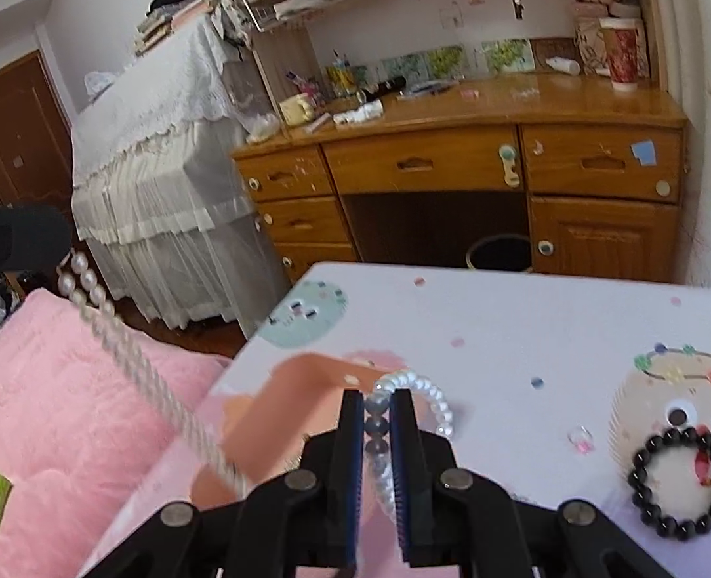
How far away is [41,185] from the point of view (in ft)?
7.926

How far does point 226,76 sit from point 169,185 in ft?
1.346

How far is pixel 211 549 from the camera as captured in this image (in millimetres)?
63

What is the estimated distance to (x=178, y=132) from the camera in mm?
1186

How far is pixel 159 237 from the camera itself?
58.30 inches

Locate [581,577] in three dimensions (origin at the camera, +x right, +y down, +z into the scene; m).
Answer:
(0.037, 0.048, 0.046)

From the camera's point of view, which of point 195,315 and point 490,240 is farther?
point 195,315

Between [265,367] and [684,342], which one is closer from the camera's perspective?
[684,342]

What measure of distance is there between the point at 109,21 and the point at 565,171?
260.3cm

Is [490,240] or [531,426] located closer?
[531,426]

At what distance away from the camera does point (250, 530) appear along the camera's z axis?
0.062m

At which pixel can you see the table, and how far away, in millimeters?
(505, 317), 376 millimeters

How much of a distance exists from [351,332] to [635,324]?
294mm

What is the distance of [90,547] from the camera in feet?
1.423

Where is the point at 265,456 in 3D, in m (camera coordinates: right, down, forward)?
(-0.080, 0.146, 0.324)

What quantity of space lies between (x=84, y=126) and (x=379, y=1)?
1.740 metres

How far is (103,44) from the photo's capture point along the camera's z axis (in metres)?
1.856

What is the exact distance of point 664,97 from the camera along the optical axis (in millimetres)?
589
